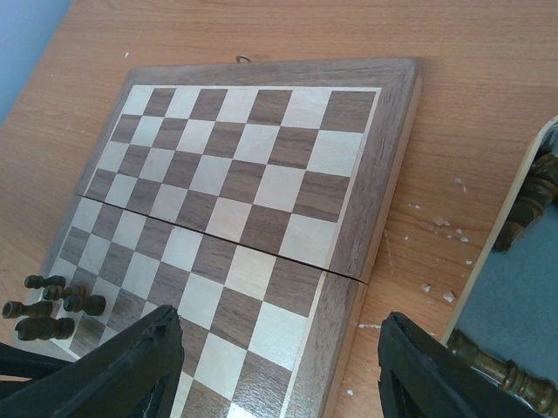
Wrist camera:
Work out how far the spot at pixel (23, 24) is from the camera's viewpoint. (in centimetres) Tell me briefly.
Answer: From where the picture was taken, the spot at pixel (23, 24) is about 54.7 cm away.
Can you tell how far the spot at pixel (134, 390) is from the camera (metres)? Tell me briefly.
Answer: The distance from the camera to the spot at pixel (134, 390) is 0.068 m.
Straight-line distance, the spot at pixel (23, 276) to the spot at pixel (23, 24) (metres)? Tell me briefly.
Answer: Straight-line distance, the spot at pixel (23, 276) to the spot at pixel (23, 24): 0.434 m.
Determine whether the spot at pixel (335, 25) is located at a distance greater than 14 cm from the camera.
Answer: Yep.
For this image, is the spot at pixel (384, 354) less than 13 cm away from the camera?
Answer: Yep.
